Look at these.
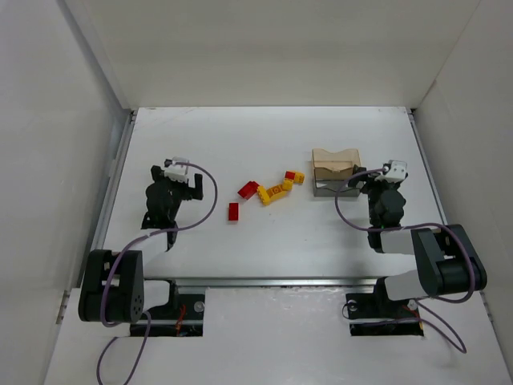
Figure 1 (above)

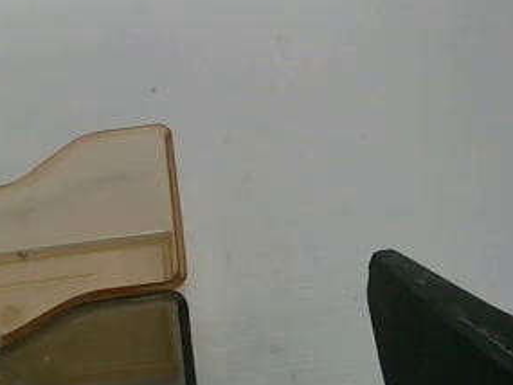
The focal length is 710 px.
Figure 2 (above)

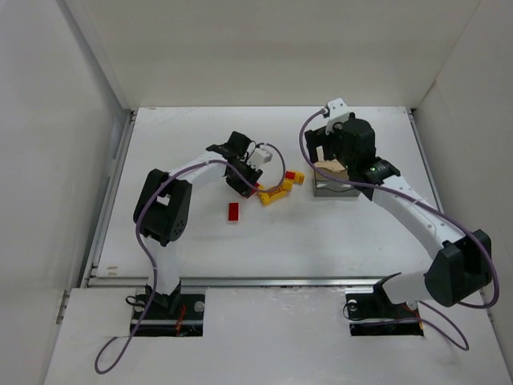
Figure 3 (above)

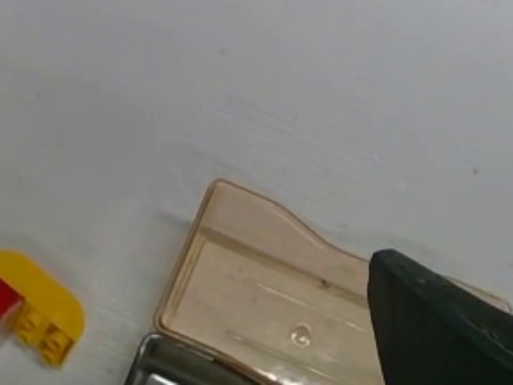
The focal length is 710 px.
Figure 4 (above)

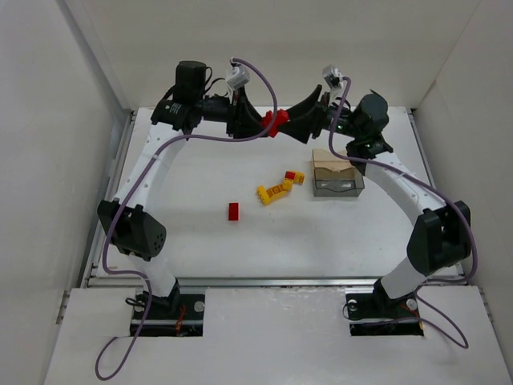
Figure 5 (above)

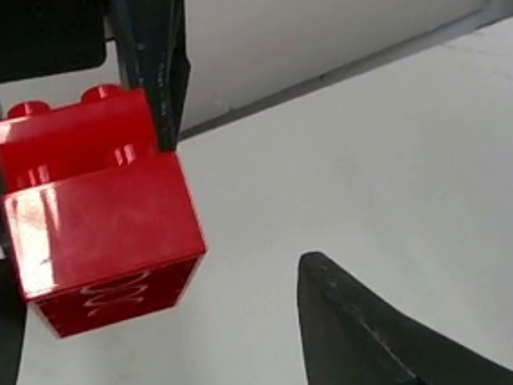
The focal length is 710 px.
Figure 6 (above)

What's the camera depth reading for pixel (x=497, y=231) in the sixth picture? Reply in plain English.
Pixel (x=497, y=231) in the sixth picture has a depth from the camera of 59.7 cm.

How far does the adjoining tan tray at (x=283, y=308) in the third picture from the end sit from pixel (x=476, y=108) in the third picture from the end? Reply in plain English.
From pixel (x=476, y=108) in the third picture from the end to the adjoining tan tray at (x=283, y=308) in the third picture from the end it is 18.7 cm.

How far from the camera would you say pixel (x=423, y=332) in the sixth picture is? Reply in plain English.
The camera is separated from pixel (x=423, y=332) in the sixth picture by 10.3 cm.

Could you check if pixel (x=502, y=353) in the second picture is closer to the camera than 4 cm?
nope

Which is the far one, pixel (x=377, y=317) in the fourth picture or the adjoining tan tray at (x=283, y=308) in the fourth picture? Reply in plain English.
From the camera's viewpoint, the farther of pixel (x=377, y=317) in the fourth picture and the adjoining tan tray at (x=283, y=308) in the fourth picture is the adjoining tan tray at (x=283, y=308) in the fourth picture.

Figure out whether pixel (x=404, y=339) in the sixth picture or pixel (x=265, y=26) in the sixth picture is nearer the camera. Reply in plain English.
For pixel (x=265, y=26) in the sixth picture versus pixel (x=404, y=339) in the sixth picture, closer to the camera is pixel (x=404, y=339) in the sixth picture.

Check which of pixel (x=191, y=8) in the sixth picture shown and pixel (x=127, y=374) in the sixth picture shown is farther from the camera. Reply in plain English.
Seen from the camera, of pixel (x=191, y=8) in the sixth picture shown and pixel (x=127, y=374) in the sixth picture shown the further one is pixel (x=191, y=8) in the sixth picture shown.

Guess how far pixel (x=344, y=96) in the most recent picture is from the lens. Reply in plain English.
Seen from the camera, pixel (x=344, y=96) in the most recent picture lies at a depth of 77.6 cm.

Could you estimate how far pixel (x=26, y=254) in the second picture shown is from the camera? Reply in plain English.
Measured from the camera, pixel (x=26, y=254) in the second picture shown is 32.1 cm away.

